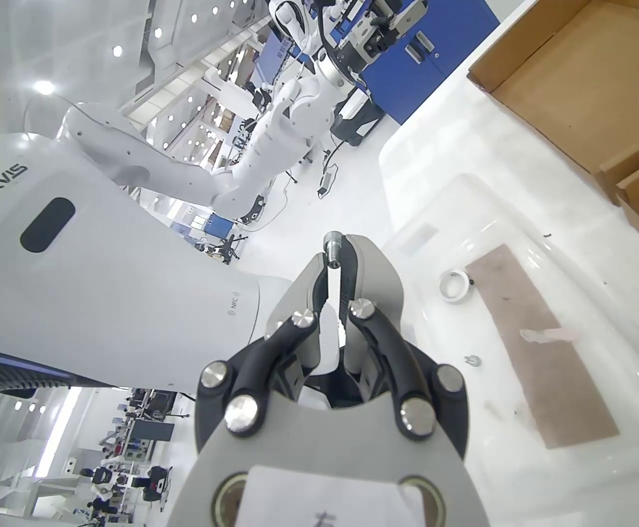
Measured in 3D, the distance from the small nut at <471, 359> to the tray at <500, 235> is 16.6cm.
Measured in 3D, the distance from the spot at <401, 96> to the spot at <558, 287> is 123.6cm.
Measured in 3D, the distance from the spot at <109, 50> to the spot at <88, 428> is 590.2cm.
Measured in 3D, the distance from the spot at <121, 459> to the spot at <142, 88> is 649.2cm.
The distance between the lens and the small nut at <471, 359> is 29.0cm.
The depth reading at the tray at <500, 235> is 32.1cm.
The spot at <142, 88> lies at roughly 435.4cm from the camera.
